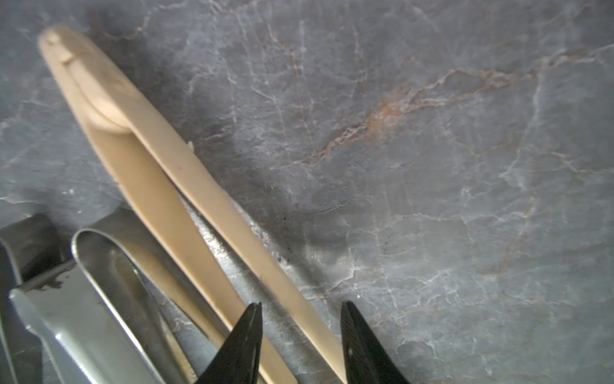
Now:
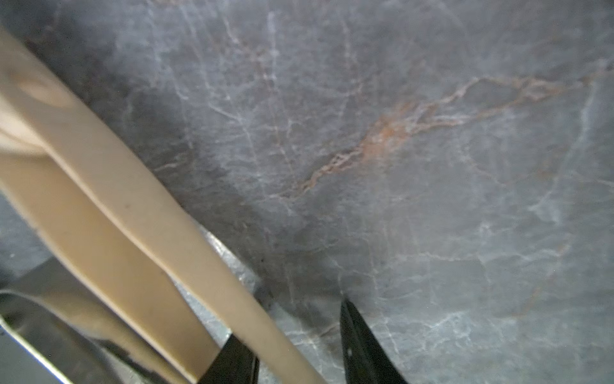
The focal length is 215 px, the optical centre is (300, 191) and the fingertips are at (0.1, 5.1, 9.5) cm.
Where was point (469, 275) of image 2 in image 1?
[455, 234]
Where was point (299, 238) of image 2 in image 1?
[315, 199]
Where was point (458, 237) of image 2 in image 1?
[444, 200]
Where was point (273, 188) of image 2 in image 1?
[297, 156]
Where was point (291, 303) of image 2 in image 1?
[306, 258]
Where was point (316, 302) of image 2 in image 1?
[328, 257]
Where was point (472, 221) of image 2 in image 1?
[454, 186]
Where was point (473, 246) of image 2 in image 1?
[456, 208]
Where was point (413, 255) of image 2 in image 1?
[408, 215]
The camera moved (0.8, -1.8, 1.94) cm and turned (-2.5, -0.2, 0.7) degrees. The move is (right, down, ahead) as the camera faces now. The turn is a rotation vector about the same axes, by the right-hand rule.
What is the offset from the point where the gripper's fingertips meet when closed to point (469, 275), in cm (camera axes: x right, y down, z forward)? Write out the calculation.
In image 1: (455, 234)
Lens distortion: small
With the camera's turn undone = (455, 234) rotated by (2.5, 0.2, -0.7) degrees = (455, 223)
Parallax in y = 223 - 275 = -52 px
Pixels from centre = 223 - 191 = 32 px
Depth = (focal length * move down - pixels from centre * move ahead) / parallax = (215 * (-1.8) - 32 * 1.94) / (-52) = (-387 - 62.08) / (-52) = -449.08 / (-52) = 8.6 cm
Right of the camera ≈ 6.8 cm
Down from the camera ≈ 3.2 cm
Offset = (right, down, depth) - fingertips = (6.8, 3.2, 8.6) - (0.1, 5.1, 9.5) = (6.7, -1.9, -0.9) cm
Is that point where the fingertips would close? no
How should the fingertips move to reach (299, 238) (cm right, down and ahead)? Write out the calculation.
In image 1: (315, 199)
Lens distortion: small
With the camera's turn undone = (315, 199) rotated by (2.5, 0.2, -0.7) degrees = (316, 189)
Parallax in y = 189 - 238 = -49 px
Pixels from centre = 189 - 191 = -2 px
Depth = (focal length * move down - pixels from centre * move ahead) / parallax = (215 * (-1.8) - (-2) * 1.94) / (-49) = (-387 - (-3.88)) / (-49) = -383.12 / (-49) = 7.8 cm
Right of the camera = (x - centre x) * depth / focal length = (299 - 300) * 7.8 / 215 = 0.0 cm
Down from the camera = (y - centre y) * depth / focal length = (238 - 191) * 7.8 / 215 = 1.7 cm
Offset = (right, down, depth) - fingertips = (0.0, 1.7, 7.8) - (0.1, 5.1, 9.5) = (-0.1, -3.4, -1.7) cm
Is that point where the fingertips would close? no
